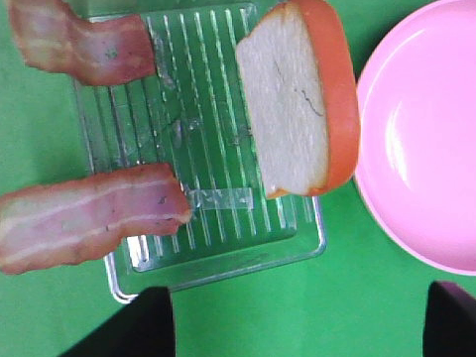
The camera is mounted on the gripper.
To centre the bacon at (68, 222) in the photo, should the bacon be slid right or left, as seen from the camera?
[A] left [B] right
Answer: B
If the gripper visits the bacon and then comes home, is the homeward part of the trip rightward as seen from the wrist camera?
[A] yes [B] no
Answer: A
